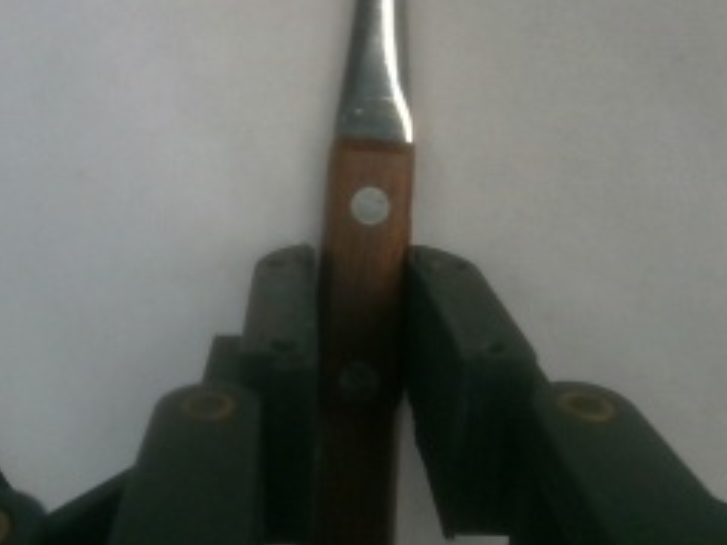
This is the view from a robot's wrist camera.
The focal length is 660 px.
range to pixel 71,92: 4 inches
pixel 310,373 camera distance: 3 inches
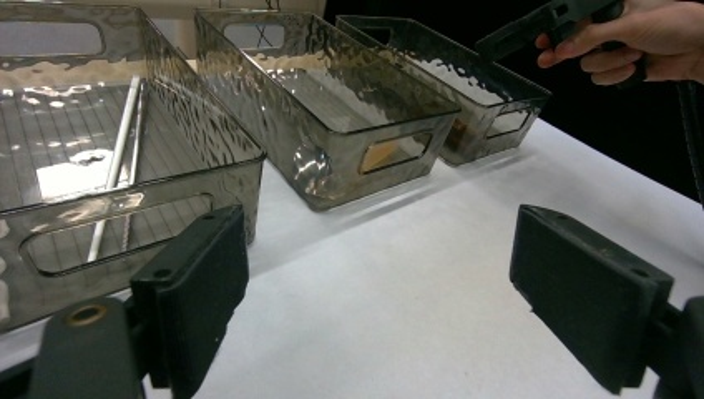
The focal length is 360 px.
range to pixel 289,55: 19 inches
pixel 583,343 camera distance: 3 inches
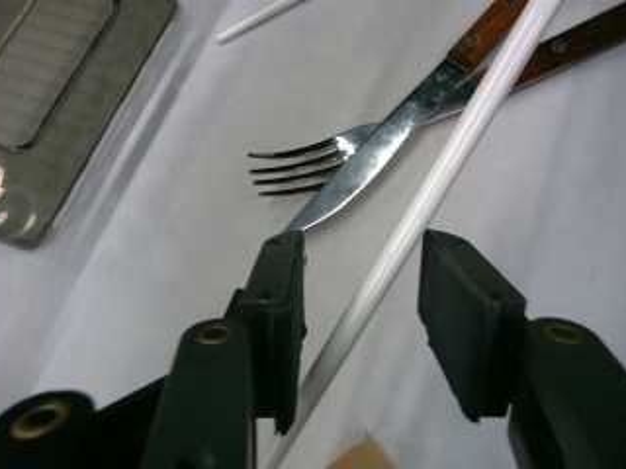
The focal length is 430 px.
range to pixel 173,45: 9 inches
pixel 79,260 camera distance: 7 inches
